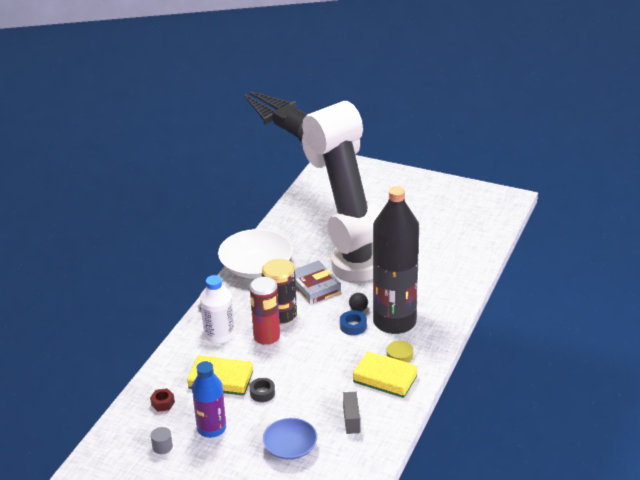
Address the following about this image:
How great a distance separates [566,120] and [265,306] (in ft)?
8.018

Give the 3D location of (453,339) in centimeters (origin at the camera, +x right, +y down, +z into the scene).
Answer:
(26.2, 19.5, 223.3)

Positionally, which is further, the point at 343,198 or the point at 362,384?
the point at 343,198

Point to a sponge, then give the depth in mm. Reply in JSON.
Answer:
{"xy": [227, 372], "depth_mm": 2136}

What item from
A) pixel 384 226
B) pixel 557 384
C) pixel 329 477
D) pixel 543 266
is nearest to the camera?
pixel 329 477

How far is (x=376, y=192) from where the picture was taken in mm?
2661

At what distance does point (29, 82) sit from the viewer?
4.671 m

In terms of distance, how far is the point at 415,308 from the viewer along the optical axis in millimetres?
2244

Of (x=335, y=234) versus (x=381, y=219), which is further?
(x=335, y=234)

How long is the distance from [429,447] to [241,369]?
3.210 ft

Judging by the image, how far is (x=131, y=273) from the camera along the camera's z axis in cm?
360.7

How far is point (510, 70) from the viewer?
4.645 metres

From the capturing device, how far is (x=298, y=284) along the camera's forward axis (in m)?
2.352

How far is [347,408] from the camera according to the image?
6.672 ft

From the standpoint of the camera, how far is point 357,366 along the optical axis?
213.7 cm

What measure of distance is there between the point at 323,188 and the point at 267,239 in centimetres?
26.7

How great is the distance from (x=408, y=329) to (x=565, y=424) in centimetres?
95.5

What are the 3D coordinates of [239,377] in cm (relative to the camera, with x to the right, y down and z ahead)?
(-15.0, 25.6, 212.4)
